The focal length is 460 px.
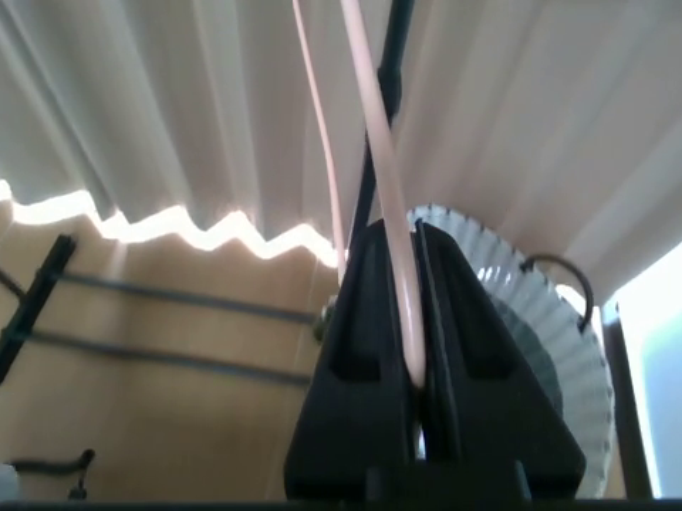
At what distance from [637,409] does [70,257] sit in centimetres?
138.3

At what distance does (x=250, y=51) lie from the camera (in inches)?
30.93

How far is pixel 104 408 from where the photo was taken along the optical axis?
0.991m

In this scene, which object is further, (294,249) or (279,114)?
(294,249)

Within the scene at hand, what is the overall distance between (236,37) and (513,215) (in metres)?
0.675

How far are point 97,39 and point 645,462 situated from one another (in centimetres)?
138.2

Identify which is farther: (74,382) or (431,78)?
(74,382)

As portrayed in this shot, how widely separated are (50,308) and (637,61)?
1275mm

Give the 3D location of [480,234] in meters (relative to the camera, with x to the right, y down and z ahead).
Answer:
(0.243, -0.035, 0.790)

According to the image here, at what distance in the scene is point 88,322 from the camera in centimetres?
108.4

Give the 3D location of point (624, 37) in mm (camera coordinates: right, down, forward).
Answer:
(430, -331, 671)

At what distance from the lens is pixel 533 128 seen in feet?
2.721

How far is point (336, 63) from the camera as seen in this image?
78.3 cm

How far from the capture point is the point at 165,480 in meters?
0.936

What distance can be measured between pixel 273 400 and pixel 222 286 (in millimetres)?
309

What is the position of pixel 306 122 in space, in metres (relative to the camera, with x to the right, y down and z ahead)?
(-0.066, -0.257, 0.904)

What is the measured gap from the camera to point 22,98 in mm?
923

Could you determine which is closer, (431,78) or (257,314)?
(431,78)

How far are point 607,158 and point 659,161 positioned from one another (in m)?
0.100

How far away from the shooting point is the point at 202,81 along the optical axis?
848mm

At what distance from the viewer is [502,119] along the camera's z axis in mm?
824
